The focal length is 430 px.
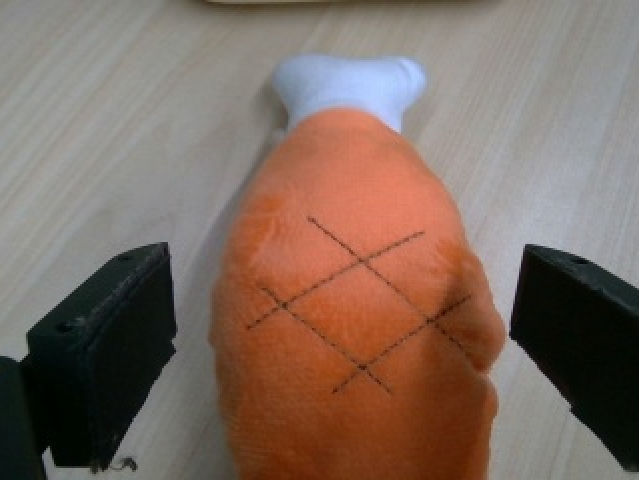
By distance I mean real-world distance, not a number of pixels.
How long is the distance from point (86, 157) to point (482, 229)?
0.490 ft

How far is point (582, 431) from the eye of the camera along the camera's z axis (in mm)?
147

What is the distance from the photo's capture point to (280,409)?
101 millimetres

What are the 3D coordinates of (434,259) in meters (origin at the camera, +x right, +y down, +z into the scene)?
(0.025, 0.004, 0.097)

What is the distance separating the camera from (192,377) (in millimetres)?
141

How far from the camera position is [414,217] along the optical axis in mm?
104

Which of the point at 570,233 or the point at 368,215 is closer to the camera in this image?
the point at 368,215

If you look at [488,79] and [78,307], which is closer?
[78,307]

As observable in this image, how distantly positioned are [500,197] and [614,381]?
0.340 ft

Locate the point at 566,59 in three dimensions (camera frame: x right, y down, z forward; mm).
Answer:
(104, -76, 184)

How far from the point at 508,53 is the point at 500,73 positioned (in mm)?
11

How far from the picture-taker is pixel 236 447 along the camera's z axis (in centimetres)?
9.8

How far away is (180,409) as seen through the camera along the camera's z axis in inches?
5.46

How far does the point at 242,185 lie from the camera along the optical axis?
0.522 feet

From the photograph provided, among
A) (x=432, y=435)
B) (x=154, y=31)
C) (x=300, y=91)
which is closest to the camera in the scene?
(x=432, y=435)

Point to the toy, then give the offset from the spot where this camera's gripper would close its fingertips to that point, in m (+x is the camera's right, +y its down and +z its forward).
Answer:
(362, 331), offset (0.004, 0.015, -0.011)

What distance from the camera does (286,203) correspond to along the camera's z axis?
4.34 inches

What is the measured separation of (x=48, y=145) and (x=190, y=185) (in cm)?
5.6
